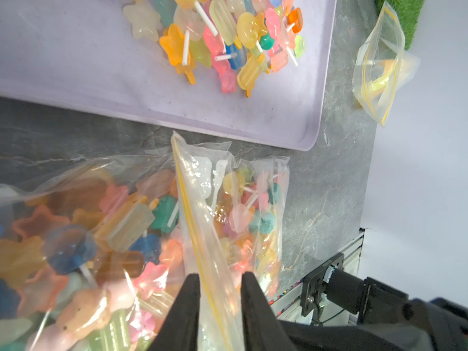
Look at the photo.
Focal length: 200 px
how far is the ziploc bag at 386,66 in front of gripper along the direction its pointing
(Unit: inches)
About 11.6in along the axis.
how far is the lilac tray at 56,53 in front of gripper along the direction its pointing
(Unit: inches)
About 1.9in along the axis.
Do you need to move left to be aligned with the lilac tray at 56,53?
Yes
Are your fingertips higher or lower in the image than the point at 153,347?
The fingertips are higher in the image.
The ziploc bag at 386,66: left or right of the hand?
Right, I think.
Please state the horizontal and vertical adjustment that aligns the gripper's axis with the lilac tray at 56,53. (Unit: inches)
The gripper should go 3.0in to the left and 3.7in up.
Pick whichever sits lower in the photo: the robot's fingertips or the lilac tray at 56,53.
In the photo, the robot's fingertips appear lower than the lilac tray at 56,53.
